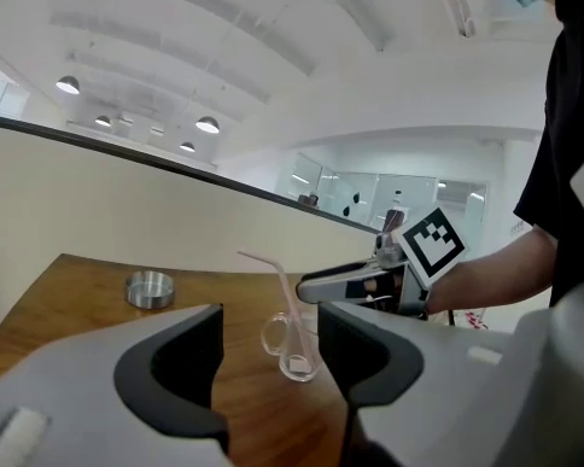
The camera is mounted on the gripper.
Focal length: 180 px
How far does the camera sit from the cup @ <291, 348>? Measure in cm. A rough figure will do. 25 cm.
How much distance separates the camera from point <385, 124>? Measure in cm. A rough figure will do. 180 cm.
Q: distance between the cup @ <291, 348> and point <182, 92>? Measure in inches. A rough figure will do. 216 in.
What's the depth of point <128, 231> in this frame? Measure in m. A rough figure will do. 0.35 m.
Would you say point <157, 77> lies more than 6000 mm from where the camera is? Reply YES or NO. NO.
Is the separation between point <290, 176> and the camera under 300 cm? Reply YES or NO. NO.
